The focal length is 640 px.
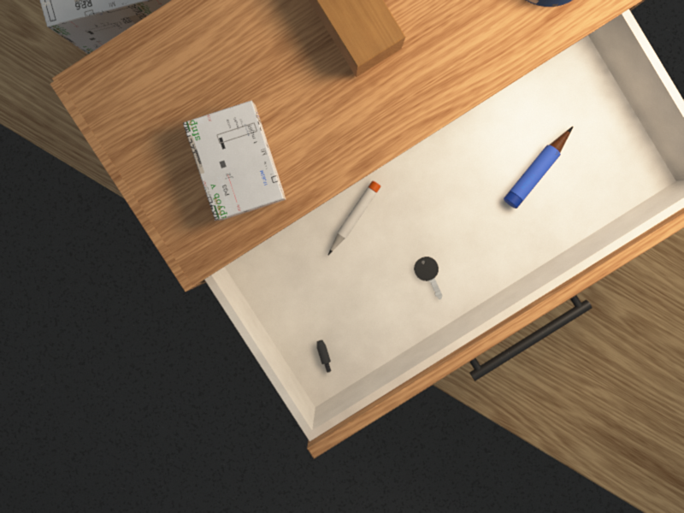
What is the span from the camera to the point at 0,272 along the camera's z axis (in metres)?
1.756

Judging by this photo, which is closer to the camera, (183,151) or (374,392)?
(183,151)

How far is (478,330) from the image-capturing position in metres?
0.645

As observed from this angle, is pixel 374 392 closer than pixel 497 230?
Yes

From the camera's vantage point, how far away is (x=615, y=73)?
704 mm

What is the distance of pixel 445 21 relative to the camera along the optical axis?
59.9 centimetres

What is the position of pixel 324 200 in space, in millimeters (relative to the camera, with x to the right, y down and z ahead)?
(-17, -53, 608)

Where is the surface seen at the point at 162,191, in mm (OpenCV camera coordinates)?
(-169, -62, 607)

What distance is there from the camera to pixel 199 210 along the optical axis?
608 mm

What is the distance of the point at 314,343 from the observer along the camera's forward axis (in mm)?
727

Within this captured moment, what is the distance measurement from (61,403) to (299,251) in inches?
52.86

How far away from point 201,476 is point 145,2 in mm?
1379

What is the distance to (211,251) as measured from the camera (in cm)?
61.0

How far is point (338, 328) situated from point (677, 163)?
1.344 ft

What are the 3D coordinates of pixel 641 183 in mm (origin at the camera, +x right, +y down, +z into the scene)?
(334, -82, 719)

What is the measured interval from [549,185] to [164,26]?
43.5 cm

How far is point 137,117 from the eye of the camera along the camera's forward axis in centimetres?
60.3

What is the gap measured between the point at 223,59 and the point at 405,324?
0.342 m

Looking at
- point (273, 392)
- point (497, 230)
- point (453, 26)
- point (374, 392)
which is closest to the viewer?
point (453, 26)

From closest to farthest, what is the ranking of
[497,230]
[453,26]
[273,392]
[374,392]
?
1. [453,26]
2. [374,392]
3. [497,230]
4. [273,392]

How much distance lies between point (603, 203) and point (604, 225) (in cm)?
2.4

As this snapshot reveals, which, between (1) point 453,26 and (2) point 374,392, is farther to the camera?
(2) point 374,392

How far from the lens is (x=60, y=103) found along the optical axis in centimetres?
106.2
